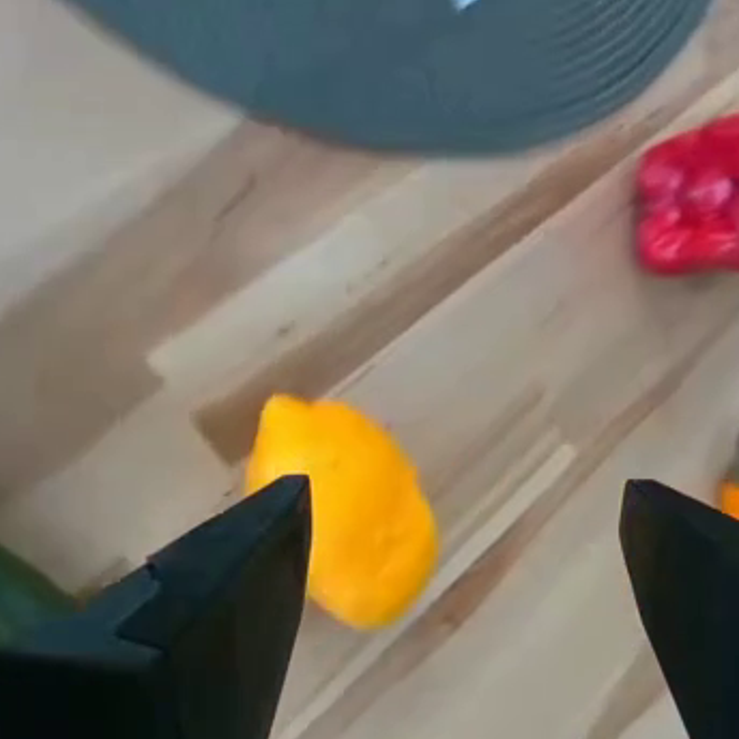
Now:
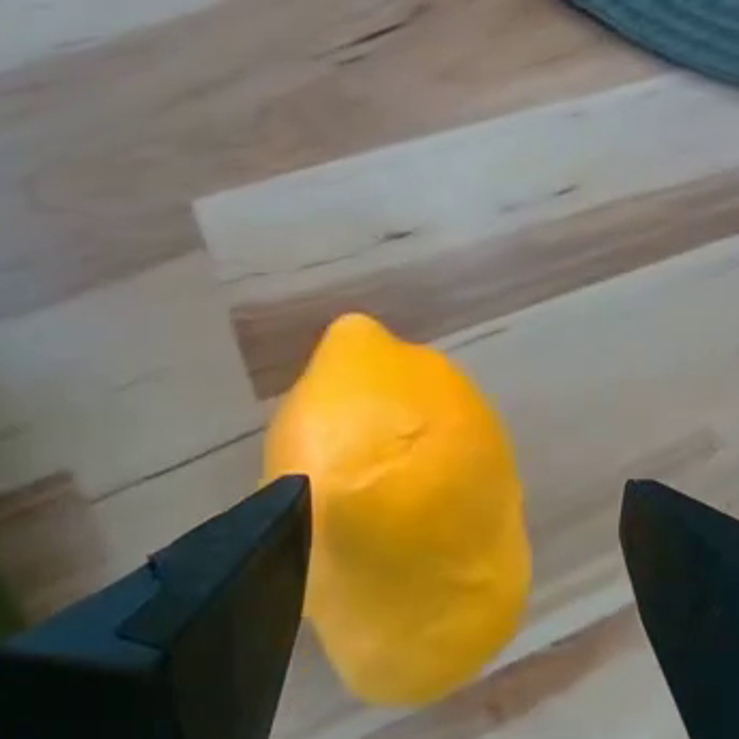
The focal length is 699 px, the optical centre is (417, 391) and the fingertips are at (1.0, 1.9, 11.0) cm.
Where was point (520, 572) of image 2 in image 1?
[426, 524]
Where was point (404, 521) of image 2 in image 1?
[348, 514]
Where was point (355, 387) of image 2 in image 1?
[289, 443]
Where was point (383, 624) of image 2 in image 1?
[355, 575]
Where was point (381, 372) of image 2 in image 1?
[302, 428]
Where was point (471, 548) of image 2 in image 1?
[389, 517]
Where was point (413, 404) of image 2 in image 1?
[328, 442]
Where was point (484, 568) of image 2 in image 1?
[401, 526]
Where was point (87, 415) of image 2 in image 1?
[121, 516]
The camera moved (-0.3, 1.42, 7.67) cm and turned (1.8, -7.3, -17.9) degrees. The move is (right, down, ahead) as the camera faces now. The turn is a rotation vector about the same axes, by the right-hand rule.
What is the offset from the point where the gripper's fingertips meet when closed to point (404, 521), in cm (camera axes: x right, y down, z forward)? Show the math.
Same point in image 1: (348, 514)
Lens distortion: small
Corrected for the turn = (348, 514) rotated by (-1.8, 7.3, 17.9) degrees = (398, 522)
Shift in x = 398 - 404 = -6 px, too small to triangulate
Estimated depth ≈ 12.0 cm
Right of the camera = (x - centre x) × depth / focal length = (404 - 417) × 12.0 / 699 = -0.2 cm
Down from the camera = (y - centre y) × depth / focal length = (521 - 391) × 12.0 / 699 = 2.2 cm
From the fingertips = (right, down, depth) - fingertips = (-0.2, 2.2, 12.0) - (1.0, 1.9, 11.0) = (-1.2, 0.3, 1.0) cm
If I closed now, would that point be between the fingertips? maybe
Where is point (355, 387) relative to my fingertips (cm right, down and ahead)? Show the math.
Same point in image 1: (289, 443)
Lens distortion: small
Corrected for the turn = (289, 443) rotated by (-1.8, 7.3, 17.9) degrees = (365, 436)
Shift in y = 436 - 387 = 49 px
Pixels from centre = 436 - 391 = 45 px
Depth = (focal length × move down - pixels from centre × move ahead) / shift = (699 × 1.42 - 45 × 7.67) / 49 = (992.58 - 345.15) / 49 = 647.43 / 49 = 13.2 cm
Right of the camera = (x - centre x) × depth / focal length = (355 - 417) × 13.2 / 699 = -1.2 cm
Down from the camera = (y - centre y) × depth / focal length = (387 - 391) × 13.2 / 699 = -0.1 cm
From the fingertips = (right, down, depth) - fingertips = (-1.2, -0.1, 13.2) - (1.0, 1.9, 11.0) = (-2.2, -2.0, 2.2) cm
If I closed now, would that point be between the fingertips? no
